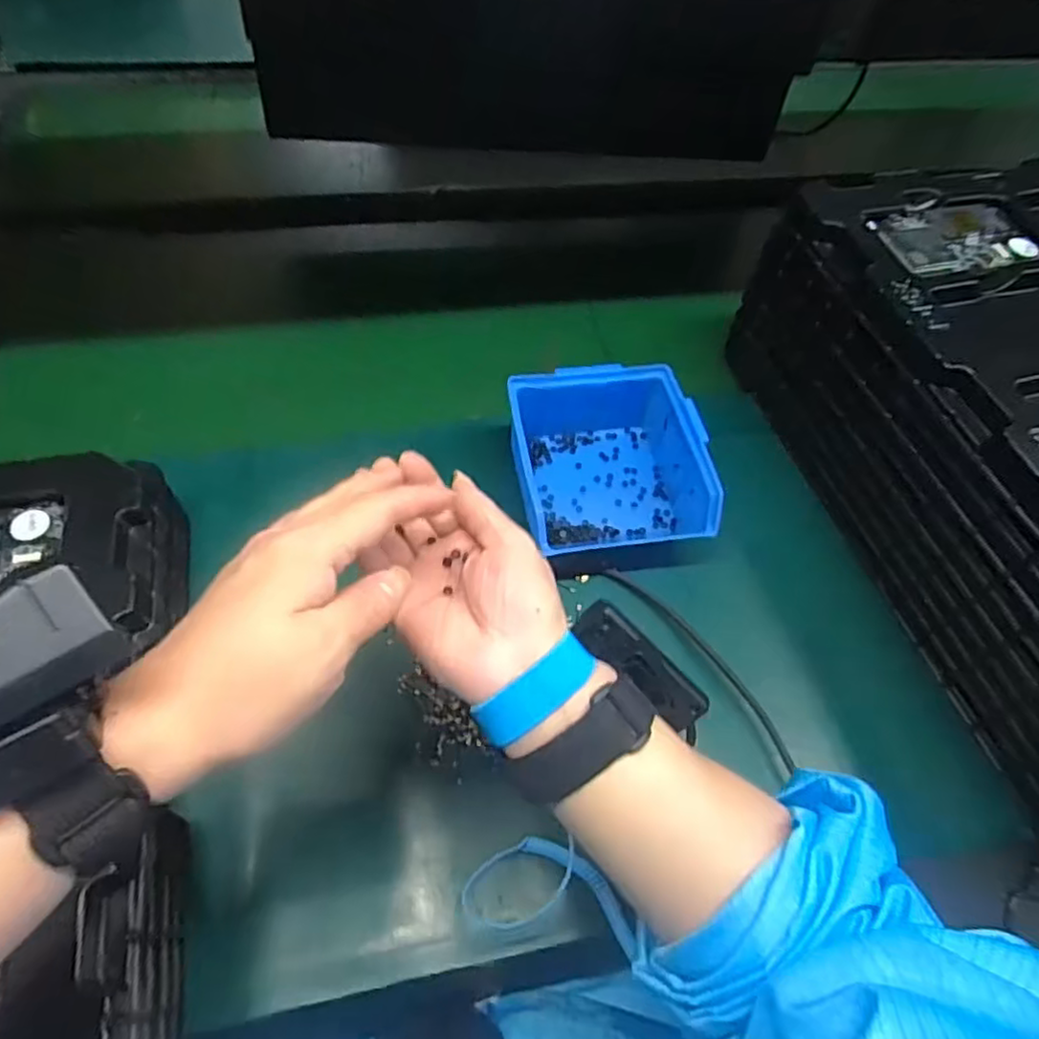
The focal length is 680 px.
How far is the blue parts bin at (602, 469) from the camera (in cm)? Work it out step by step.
Opposite edges: (515, 471), (717, 471)
Real size ≈ 14.5 cm
Apparent size = 717 − 515 = 202 px
Distance = focal length × real size ÷ apparent size = 680 × 14.5 ÷ 202 = 48.8 cm
